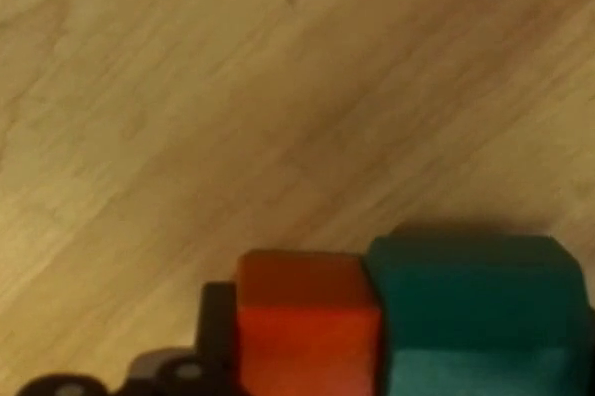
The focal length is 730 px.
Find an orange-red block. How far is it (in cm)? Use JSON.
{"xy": [306, 294], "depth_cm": 14.5}
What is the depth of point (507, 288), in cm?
13.9
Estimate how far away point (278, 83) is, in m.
0.158
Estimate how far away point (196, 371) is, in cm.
12.1
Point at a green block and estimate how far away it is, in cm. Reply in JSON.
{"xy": [483, 294], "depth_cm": 13.8}
